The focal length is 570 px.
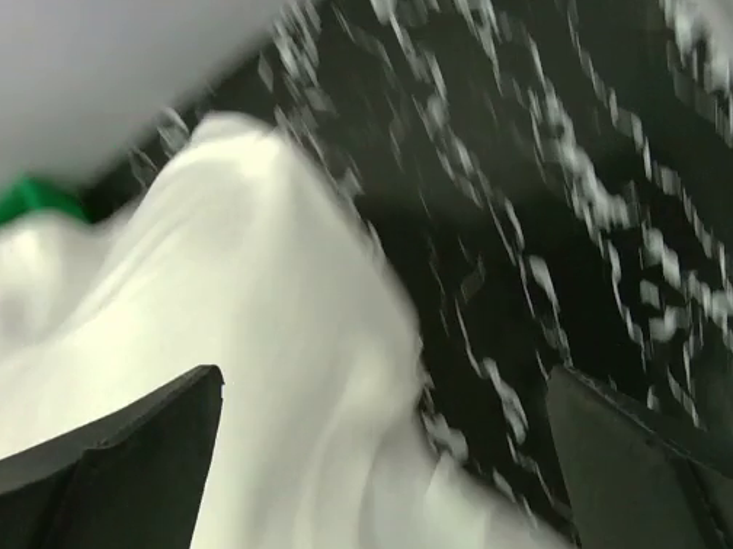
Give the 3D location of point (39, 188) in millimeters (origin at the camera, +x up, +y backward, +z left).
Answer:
(78, -531, 296)

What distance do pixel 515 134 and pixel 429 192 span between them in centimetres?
6.8

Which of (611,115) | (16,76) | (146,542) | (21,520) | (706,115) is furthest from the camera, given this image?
(16,76)

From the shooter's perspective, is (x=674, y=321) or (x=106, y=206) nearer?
(x=674, y=321)

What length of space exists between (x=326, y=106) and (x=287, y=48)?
0.201ft

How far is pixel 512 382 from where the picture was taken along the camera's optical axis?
364mm

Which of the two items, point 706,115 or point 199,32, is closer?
point 706,115

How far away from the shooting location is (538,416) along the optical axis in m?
0.356

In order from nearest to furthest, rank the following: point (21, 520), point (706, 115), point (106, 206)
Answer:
point (21, 520)
point (706, 115)
point (106, 206)

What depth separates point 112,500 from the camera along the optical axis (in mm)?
91

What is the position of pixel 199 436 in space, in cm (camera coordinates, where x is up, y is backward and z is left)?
(-3.8, -13.3, 3.9)

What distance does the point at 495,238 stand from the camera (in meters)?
0.374

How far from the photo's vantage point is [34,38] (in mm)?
410

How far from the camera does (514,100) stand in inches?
14.66

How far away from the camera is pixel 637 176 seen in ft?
1.107

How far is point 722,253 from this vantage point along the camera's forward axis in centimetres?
31.6

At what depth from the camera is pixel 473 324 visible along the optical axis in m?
0.378

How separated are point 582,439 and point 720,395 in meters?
0.248

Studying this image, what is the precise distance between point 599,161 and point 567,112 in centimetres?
3.8

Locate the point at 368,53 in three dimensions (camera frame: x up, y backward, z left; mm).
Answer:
(160, -421, -2)

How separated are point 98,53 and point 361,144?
8.42 inches

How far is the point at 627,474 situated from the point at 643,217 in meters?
0.275

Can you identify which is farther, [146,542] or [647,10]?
[647,10]
